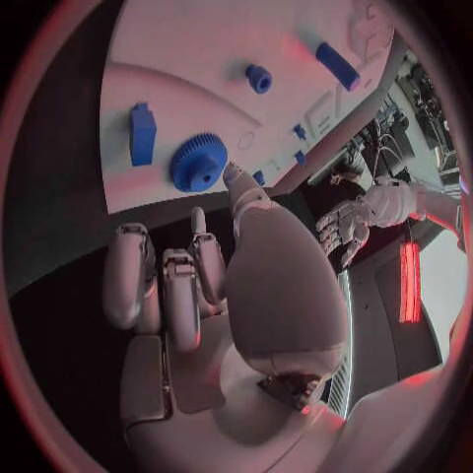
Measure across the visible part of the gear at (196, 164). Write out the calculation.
Physical span ≈ 5.7 cm
Opposite edges: (175, 186), (221, 140)
Span in the image = √((221 - 175)² + (186 - 140)²) = 65 px
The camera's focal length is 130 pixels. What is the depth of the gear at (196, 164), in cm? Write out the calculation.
Distance = focal length · physical span / span in the image = 130 · 5.7 / 65 = 11.4 cm
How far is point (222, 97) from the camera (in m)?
0.08
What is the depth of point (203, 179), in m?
0.13
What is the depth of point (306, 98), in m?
0.12
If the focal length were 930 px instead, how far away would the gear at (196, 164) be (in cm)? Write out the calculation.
Distance = focal length · physical span / span in the image = 930 · 5.7 / 65 = 81.6 cm
